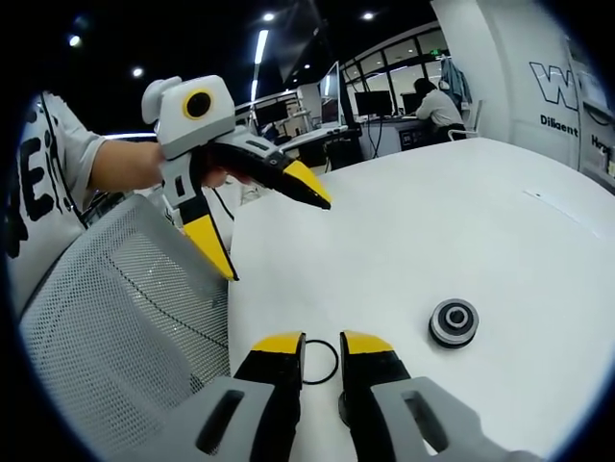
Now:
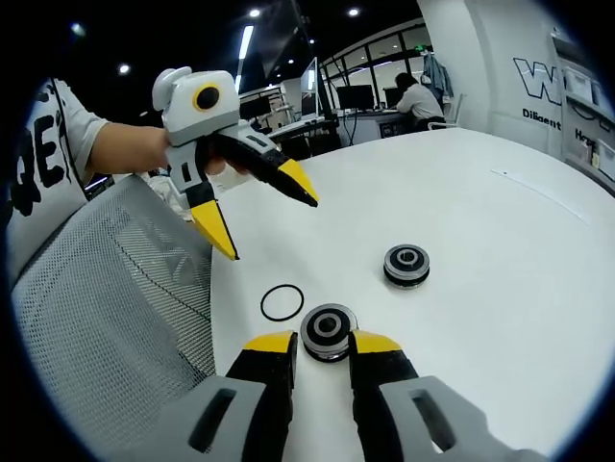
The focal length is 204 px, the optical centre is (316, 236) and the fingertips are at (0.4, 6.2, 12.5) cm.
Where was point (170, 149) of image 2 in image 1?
[164, 163]
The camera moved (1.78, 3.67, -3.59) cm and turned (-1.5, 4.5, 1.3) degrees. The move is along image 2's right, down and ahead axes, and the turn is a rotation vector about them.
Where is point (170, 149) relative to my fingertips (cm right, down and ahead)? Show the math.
In image 1: (164, 163)
Lens distortion: too large to triangulate
Depth ≈ 14.5 cm
Right of the camera ≈ -14.0 cm
Down from the camera ≈ -8.3 cm
From the fingertips = (right, down, depth) − fingertips = (-14.0, -8.3, 14.5) − (0.4, 6.2, 12.5) = (-14.4, -14.5, 2.0) cm
Would the fingertips close on that exact spot? no
